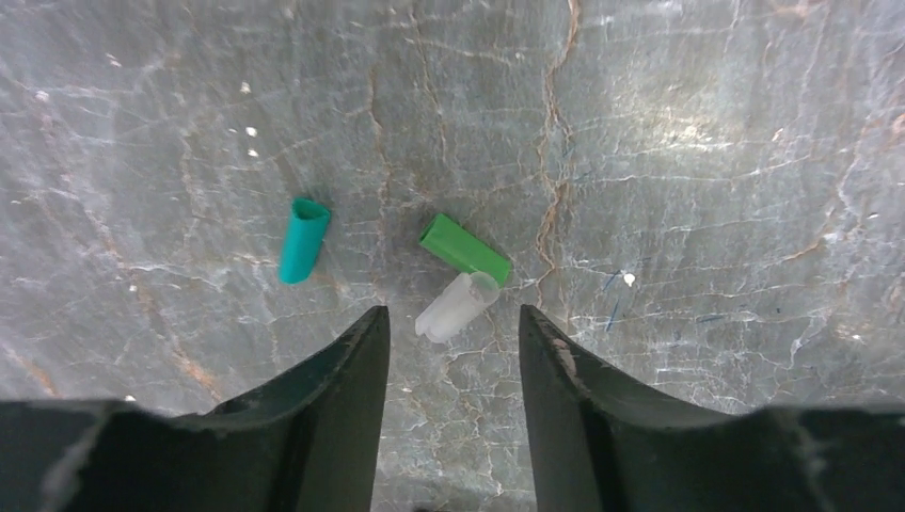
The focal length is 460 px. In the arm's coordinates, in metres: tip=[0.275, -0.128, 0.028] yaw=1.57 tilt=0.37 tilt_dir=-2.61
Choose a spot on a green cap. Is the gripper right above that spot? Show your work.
Green cap: pixel (464, 249)
Spot straight below the gripper: (459, 295)
Gap right in the picture ≈ 0.002 m
Gap up in the picture ≈ 0.018 m
Picture right, in the arm's axes = (cos(yaw), sin(yaw)) = (cos(1.57), sin(1.57)) = (0.001, 1.000)
Picture up, in the arm's axes = (-sin(yaw), cos(yaw)) = (-1.000, 0.001)
Move = gap right × picture right + gap up × picture up = 0.002 × (0.001, 1.000) + 0.018 × (-1.000, 0.001) = (-0.018, 0.002) m
Goal = tip + move = (0.275, -0.128) + (-0.018, 0.002) = (0.257, -0.126) m
Length of the move = √((-0.018)² + 0.002²) = 0.018 m
Lined up (within 0.02 m)? 0.018 < 0.02, so yes
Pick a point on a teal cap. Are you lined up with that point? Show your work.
Teal cap: pixel (303, 240)
Spot straight below the gripper: (459, 295)
Gap right in the picture ≈ -0.053 m
Gap up in the picture ≈ 0.017 m
Picture right, in the arm's axes = (cos(yaw), sin(yaw)) = (cos(1.57), sin(1.57)) = (0.001, 1.000)
Picture up, in the arm's axes = (-sin(yaw), cos(yaw)) = (-1.000, 0.001)
Move = gap right × picture right + gap up × picture up = -0.053 × (0.001, 1.000) + 0.017 × (-1.000, 0.001) = (-0.017, -0.053) m
Goal = tip + move = (0.275, -0.128) + (-0.017, -0.053) = (0.258, -0.181) m
Length of the move = √((-0.017)² + (-0.053)²) = 0.056 m
Lined up (within 0.02 m)? 0.056 ≥ 0.02, so no
